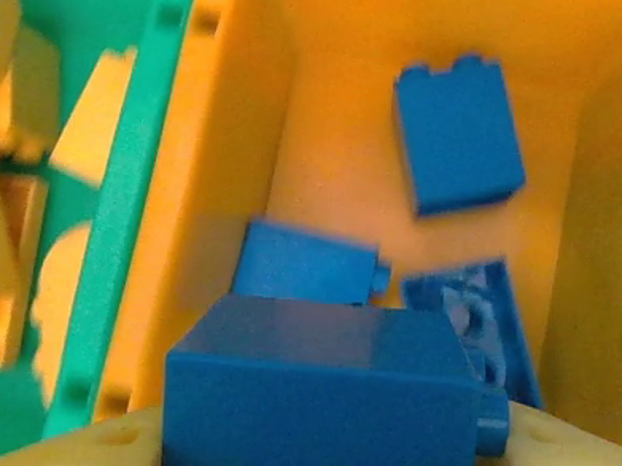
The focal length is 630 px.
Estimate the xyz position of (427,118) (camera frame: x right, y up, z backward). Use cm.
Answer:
(3.3, 3.3, -17.8)

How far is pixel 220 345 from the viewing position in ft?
0.249

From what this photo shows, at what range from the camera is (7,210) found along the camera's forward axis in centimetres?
21.5

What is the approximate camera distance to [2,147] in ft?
0.664

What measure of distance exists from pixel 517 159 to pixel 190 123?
0.092 m

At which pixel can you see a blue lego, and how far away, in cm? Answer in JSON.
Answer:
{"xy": [314, 446], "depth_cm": 7.2}

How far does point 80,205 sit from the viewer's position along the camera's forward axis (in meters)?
0.223

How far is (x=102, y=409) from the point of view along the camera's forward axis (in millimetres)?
137

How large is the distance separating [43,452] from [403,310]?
0.055 metres

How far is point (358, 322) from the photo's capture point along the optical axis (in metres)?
0.092

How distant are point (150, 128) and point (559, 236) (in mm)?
134

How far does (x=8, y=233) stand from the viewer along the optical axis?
0.212m

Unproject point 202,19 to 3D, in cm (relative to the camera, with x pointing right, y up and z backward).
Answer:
(-2.6, 5.0, -14.6)

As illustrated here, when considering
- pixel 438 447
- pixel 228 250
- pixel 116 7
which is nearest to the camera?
pixel 438 447

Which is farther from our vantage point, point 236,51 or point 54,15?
point 54,15

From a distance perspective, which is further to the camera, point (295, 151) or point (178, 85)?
point (295, 151)

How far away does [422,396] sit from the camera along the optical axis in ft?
0.232

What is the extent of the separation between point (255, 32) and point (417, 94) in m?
0.050
